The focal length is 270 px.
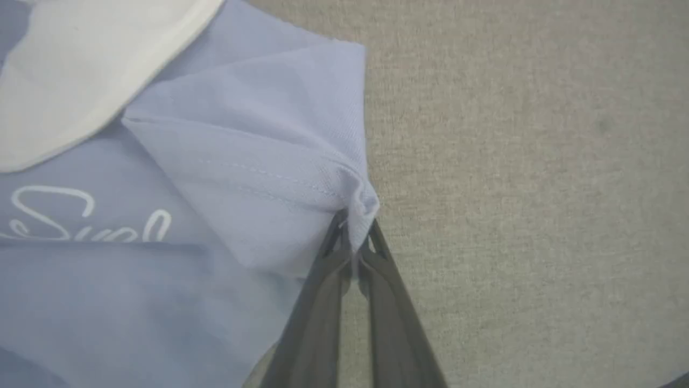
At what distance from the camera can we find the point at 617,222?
0.135 m

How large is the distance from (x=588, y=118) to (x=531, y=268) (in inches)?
3.35

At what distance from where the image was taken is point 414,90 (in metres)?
0.129

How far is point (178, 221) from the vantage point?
0.120 metres

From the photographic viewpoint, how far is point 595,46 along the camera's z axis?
0.142m

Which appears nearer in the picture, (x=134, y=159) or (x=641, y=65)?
(x=134, y=159)

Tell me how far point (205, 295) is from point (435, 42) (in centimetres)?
16.6

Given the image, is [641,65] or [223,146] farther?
[641,65]

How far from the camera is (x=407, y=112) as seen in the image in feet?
0.419

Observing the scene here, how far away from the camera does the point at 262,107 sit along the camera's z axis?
11.5 centimetres

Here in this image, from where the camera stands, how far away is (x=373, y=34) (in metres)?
0.130

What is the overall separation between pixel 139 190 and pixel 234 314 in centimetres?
7.0

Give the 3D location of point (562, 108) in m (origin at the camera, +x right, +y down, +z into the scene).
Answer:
(0.113, -0.044, 0.136)

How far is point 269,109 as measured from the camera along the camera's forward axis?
115 mm

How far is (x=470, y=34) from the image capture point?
0.442 ft

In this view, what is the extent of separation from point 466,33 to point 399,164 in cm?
7.8

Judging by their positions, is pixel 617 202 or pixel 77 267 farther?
pixel 617 202

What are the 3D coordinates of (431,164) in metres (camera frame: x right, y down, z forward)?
(0.041, -0.014, 0.127)

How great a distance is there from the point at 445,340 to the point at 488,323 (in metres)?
0.022

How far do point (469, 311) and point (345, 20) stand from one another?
0.154 metres

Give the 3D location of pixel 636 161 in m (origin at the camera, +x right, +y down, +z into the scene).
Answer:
(0.158, -0.017, 0.137)
